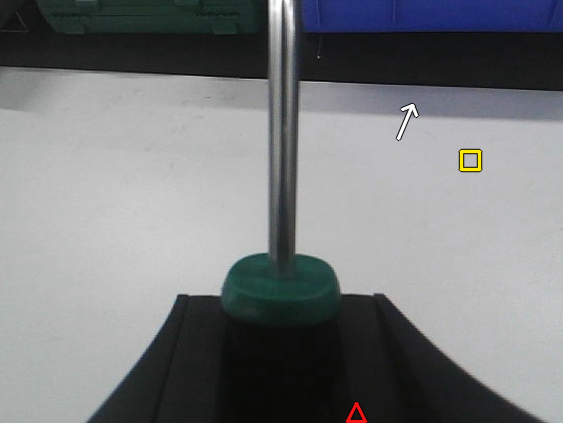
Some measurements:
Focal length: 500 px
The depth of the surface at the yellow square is 60.8cm.
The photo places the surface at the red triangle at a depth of 7.8cm.
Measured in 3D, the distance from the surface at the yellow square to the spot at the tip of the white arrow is 11.8cm.
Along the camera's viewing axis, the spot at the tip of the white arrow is 67.7cm out.
